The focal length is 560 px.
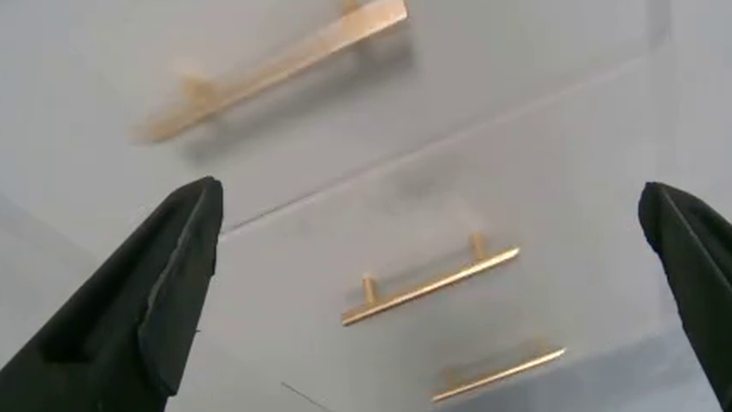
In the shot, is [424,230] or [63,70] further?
[424,230]

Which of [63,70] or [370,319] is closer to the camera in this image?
[63,70]

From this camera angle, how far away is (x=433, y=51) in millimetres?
318

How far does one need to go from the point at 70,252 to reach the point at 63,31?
0.167 meters

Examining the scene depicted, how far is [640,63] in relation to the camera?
35.1 centimetres

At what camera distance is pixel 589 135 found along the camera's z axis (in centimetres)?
38.9

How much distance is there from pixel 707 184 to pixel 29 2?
0.491 m

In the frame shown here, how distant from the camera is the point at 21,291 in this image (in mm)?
403

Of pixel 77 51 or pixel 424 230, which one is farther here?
pixel 424 230

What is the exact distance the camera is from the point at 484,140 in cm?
37.4

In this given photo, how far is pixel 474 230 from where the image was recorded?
44.0 cm

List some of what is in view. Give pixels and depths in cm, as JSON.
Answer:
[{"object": "top drawer handle", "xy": [278, 67], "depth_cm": 30.9}]

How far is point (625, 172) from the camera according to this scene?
425 millimetres

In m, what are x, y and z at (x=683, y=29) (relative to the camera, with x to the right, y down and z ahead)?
(0.200, -0.111, 0.337)

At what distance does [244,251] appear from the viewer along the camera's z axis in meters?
0.411

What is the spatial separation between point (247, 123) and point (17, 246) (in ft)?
0.583

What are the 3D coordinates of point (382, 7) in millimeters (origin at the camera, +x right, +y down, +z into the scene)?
(9, -105, 294)

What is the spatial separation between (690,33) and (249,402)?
513 millimetres
